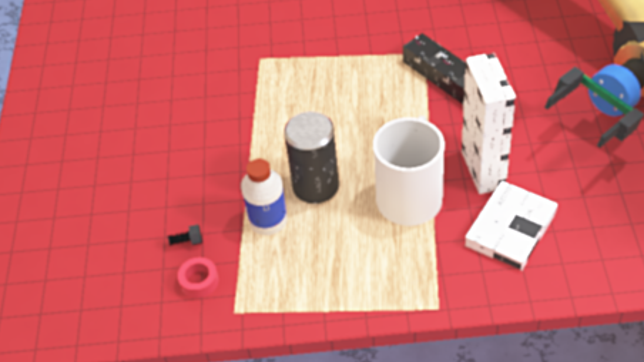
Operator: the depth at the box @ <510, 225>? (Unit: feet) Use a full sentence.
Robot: Seen from the camera, the box @ <510, 225> lies at a depth of 4.2 feet.
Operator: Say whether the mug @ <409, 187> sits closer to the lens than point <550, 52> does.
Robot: Yep
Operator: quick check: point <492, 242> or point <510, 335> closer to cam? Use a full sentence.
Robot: Of point <492, 242> and point <510, 335>, nearest the camera position is point <492, 242>.
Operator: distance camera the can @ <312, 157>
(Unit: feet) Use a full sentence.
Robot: The estimated depth of the can @ <312, 157> from the camera is 4.2 feet.
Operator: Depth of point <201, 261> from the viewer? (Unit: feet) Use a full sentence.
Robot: Point <201, 261> is at a depth of 4.2 feet.
